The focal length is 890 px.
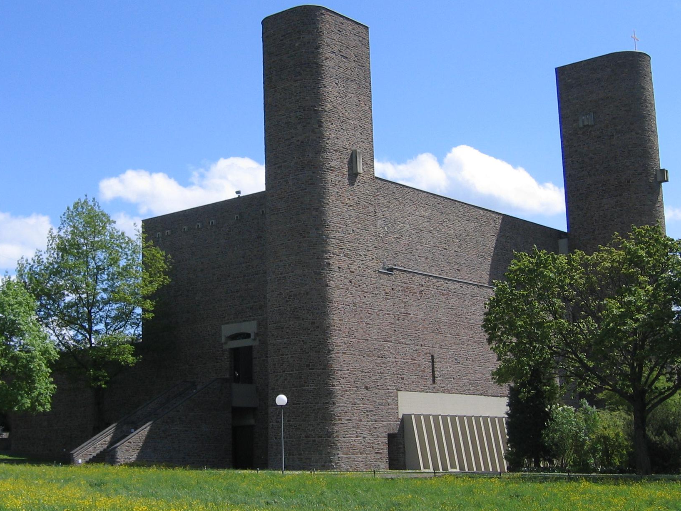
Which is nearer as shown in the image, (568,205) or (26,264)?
(26,264)

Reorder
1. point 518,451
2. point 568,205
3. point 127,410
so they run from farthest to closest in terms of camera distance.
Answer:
point 568,205
point 127,410
point 518,451

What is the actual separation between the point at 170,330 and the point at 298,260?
404 inches

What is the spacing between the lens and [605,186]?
161 feet

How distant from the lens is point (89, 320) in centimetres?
3885

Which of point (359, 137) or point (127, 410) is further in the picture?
point (127, 410)

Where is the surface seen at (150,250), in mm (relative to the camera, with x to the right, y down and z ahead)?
(-8806, -228, 40526)

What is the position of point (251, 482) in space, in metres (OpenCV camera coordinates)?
(-2.27, 5.74, 22.42)

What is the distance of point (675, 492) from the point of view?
19.5 meters

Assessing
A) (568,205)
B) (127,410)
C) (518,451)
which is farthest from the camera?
(568,205)

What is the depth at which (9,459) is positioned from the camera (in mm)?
40650

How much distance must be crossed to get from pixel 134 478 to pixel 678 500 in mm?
12630

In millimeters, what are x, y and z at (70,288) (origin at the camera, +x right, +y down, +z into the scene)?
(-12028, 1471, 38666)

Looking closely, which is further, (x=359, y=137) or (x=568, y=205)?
(x=568, y=205)

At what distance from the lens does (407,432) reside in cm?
3597

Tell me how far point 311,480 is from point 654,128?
34.1 meters

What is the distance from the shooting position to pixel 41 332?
119ft

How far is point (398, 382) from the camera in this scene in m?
37.2

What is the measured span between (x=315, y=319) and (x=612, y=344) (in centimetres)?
1073

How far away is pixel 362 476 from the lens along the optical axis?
27.5 meters

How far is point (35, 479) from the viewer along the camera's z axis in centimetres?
2099

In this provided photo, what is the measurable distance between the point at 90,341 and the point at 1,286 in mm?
4728

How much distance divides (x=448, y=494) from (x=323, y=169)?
17578 mm
